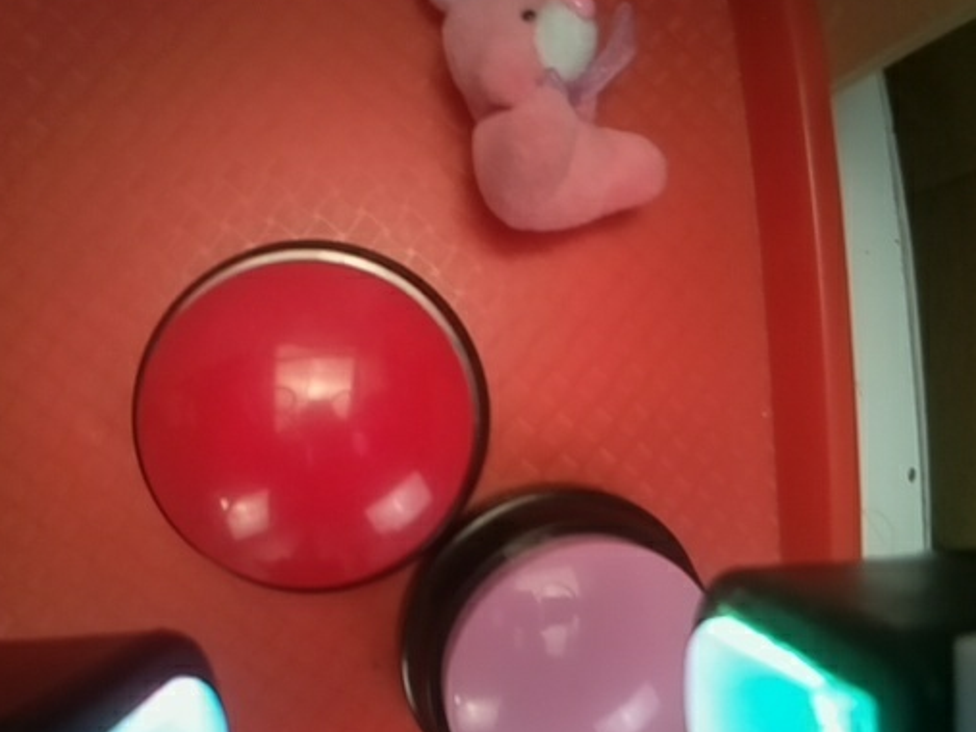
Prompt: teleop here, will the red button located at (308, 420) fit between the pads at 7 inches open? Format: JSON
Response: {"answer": true}

